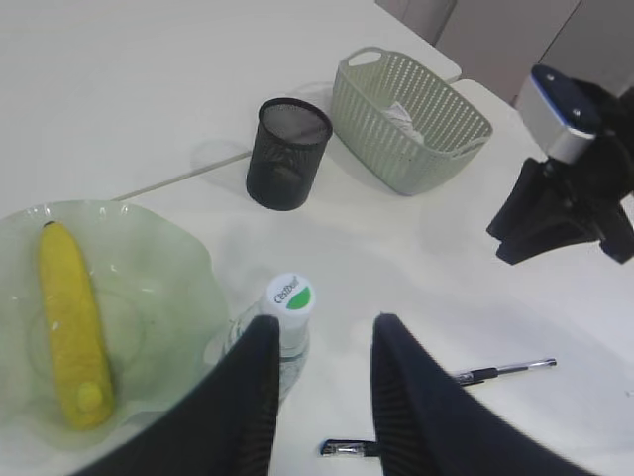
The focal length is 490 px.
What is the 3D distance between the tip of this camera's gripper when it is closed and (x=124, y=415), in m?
0.30

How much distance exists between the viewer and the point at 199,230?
0.53 metres

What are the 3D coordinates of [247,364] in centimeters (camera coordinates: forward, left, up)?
(9.2, 1.3, -2.7)

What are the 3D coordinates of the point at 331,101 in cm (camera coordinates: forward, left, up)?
(69.5, -2.0, 17.2)

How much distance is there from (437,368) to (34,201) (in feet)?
1.70

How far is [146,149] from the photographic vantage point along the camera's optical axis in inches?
23.33

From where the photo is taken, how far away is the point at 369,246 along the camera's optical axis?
22.99 inches

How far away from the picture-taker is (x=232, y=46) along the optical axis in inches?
31.22

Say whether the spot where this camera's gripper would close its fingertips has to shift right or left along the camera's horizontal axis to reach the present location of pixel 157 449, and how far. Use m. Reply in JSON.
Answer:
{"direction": "left", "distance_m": 0.024}

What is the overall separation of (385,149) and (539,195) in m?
0.28

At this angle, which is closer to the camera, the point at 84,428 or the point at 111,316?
the point at 84,428

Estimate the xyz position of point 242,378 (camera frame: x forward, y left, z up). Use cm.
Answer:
(8.7, 1.3, -2.8)

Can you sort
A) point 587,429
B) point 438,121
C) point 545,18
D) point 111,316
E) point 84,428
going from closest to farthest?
point 84,428 < point 111,316 < point 587,429 < point 438,121 < point 545,18

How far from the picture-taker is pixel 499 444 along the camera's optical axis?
67 mm

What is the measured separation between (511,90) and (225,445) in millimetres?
2173

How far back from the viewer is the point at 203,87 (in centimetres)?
70.1

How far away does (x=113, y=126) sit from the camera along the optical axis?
1.977 feet

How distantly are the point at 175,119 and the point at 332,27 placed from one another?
16.94 inches

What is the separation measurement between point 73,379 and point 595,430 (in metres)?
0.49

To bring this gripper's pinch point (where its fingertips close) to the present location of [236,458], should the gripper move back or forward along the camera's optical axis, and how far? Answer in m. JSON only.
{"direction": "back", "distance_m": 0.054}

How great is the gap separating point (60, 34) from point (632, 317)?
0.86 m

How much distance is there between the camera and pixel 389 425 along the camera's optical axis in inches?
3.81

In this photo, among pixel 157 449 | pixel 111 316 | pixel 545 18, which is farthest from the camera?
pixel 545 18

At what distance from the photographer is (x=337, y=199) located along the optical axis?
2.045 feet

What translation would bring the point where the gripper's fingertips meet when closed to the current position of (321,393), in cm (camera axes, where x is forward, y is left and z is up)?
(32.6, -0.1, -12.4)

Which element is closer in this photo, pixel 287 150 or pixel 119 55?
pixel 287 150

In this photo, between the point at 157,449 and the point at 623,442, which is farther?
the point at 623,442
